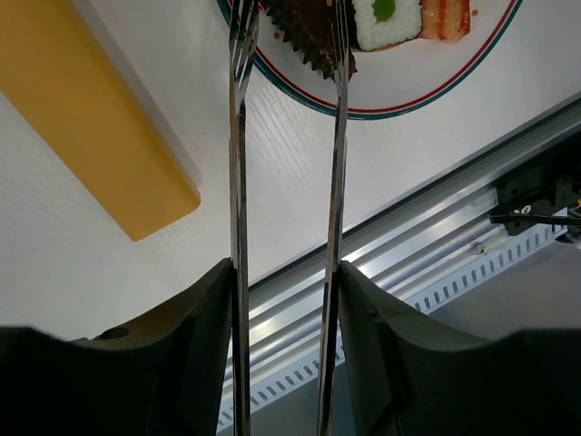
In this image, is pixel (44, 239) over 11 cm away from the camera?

yes

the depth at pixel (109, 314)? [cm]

About 27.4 cm.

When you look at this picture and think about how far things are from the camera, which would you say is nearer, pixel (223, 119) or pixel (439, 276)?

It's pixel (223, 119).

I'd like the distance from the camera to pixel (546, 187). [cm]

32.3 cm from the camera.

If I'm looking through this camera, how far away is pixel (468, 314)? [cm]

Roughly 40.0 cm from the viewpoint.

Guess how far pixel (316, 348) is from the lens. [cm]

About 35.4 cm from the camera.

